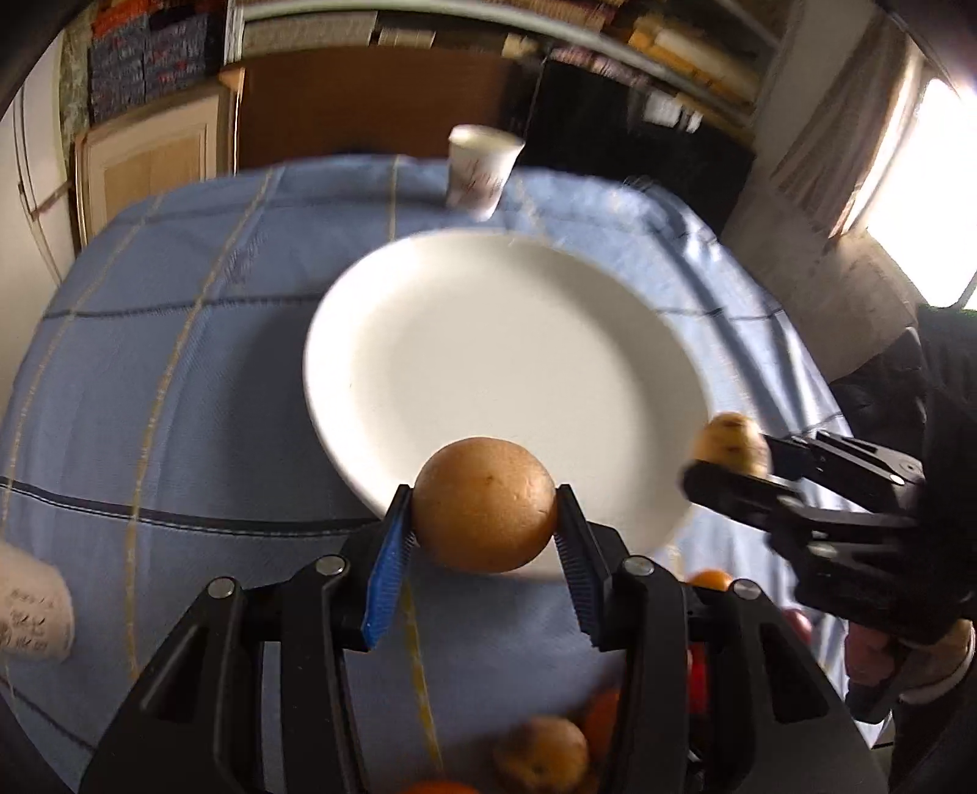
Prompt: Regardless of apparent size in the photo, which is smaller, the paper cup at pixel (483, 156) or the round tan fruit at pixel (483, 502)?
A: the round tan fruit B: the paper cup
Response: A: the round tan fruit

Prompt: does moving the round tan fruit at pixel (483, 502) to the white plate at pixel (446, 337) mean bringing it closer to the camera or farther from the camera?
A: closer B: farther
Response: B: farther

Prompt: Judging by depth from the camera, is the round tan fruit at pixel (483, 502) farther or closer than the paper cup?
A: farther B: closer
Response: B: closer

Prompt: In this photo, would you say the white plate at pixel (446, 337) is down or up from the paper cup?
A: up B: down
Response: B: down

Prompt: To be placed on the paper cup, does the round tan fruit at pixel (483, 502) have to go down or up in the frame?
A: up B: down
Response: A: up

